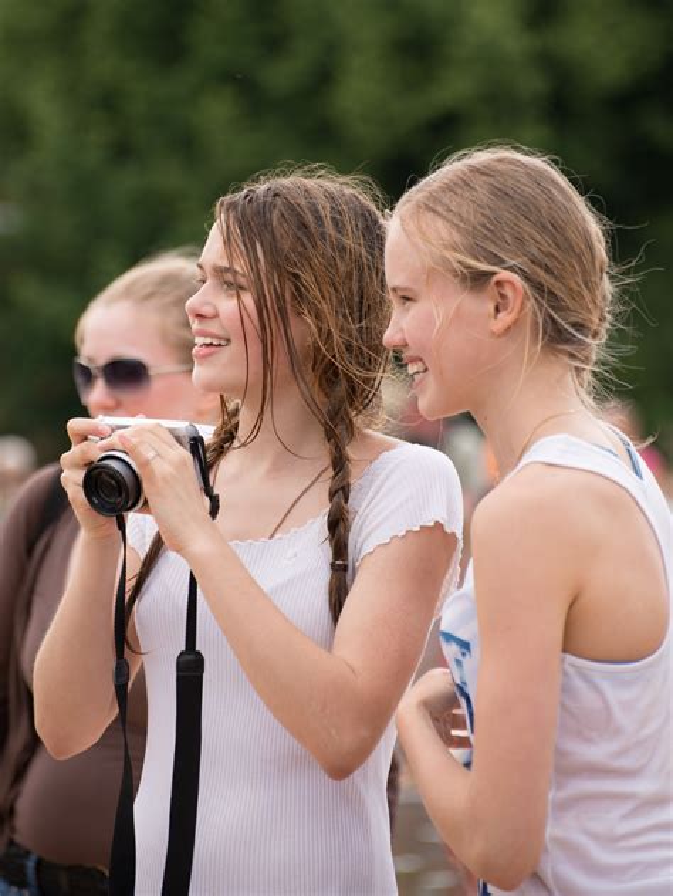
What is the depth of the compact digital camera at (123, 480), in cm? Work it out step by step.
Edges: (83, 495), (217, 495)
Physical size ≈ 21.9 cm
Apparent size = 217 - 83 = 134 px
Focal length ≈ 3160 px
Distance from the camera = focal length * physical size / apparent size = 3160 * 21.9 / 134 = 516.4 cm
